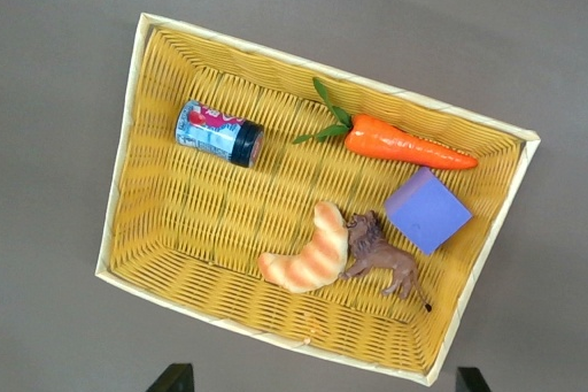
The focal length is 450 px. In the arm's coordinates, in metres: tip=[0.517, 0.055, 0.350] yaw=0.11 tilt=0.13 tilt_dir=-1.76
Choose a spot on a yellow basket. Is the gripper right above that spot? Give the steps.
Yellow basket: pixel (217, 224)
Spot straight below the gripper: (357, 193)
Error right in the picture ~ -0.163 m
Error up in the picture ~ -0.035 m
Picture right, in the arm's axes = (cos(yaw), sin(yaw)) = (cos(0.11), sin(0.11)) = (0.994, 0.110)
Picture up, in the arm's axes = (-sin(yaw), cos(yaw)) = (-0.110, 0.994)
Move = error right * picture right + error up * picture up = -0.163 * (0.994, 0.110) + (-0.035) * (-0.110, 0.994) = (-0.158, -0.053) m
New position = tip + move = (0.517, 0.055) + (-0.158, -0.053) = (0.359, 0.002) m
Distance to move = sqrt((-0.158)**2 + (-0.053)**2) = 0.167 m
Lined up (within 0.02 m)? 0.167 >= 0.02, so no
